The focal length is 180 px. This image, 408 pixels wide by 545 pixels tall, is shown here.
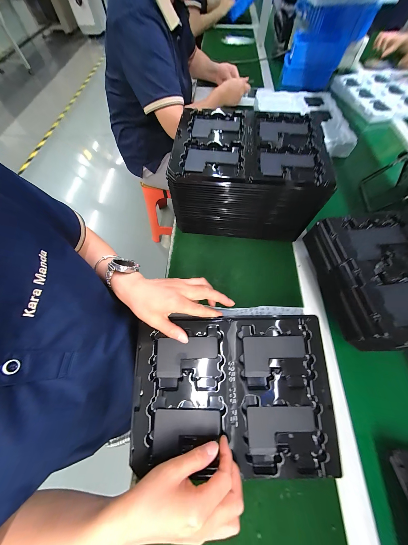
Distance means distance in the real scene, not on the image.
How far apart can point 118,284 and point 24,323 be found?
0.133m

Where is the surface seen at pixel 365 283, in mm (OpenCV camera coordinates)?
(234, 16, 258)

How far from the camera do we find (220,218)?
0.395m

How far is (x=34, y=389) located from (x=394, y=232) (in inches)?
21.16

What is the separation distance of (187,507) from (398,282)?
1.295 feet

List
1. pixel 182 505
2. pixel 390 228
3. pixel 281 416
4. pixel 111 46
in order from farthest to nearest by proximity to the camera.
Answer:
pixel 111 46
pixel 390 228
pixel 281 416
pixel 182 505

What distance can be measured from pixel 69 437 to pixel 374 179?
2.761 feet

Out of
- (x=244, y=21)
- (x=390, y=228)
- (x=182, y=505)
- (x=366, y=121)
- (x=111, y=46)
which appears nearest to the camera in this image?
(x=182, y=505)

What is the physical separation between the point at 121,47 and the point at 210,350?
789 mm

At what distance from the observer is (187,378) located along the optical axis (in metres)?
0.269

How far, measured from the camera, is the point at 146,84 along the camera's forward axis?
0.524 meters

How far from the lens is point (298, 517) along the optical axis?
9.62 inches

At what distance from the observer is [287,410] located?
264mm

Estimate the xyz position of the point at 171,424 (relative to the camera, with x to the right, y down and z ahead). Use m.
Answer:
(-0.048, 0.223, 0.263)

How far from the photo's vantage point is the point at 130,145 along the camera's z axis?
75.5 cm

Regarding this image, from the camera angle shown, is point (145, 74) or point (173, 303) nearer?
point (173, 303)

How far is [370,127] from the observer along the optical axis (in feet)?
2.264

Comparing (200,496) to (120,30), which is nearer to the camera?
(200,496)

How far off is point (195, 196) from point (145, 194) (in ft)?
2.498

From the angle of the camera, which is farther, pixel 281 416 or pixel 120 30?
pixel 120 30

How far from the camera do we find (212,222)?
40.9 centimetres

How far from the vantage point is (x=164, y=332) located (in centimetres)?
27.1

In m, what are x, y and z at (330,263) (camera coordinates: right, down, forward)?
(0.215, -0.015, 0.305)
